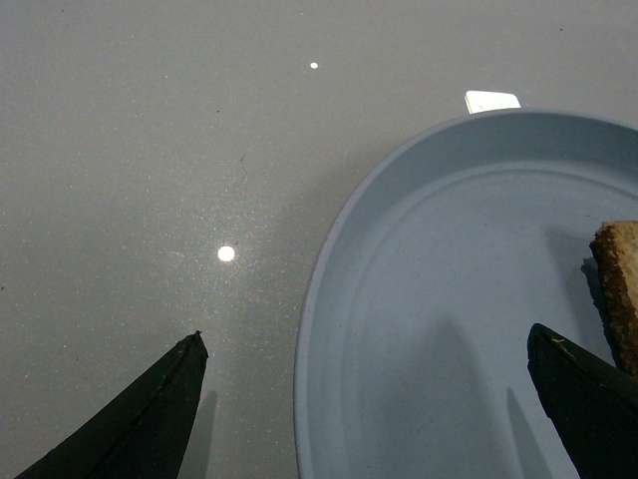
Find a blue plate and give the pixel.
(428,299)
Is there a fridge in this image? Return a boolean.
false
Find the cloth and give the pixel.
not found
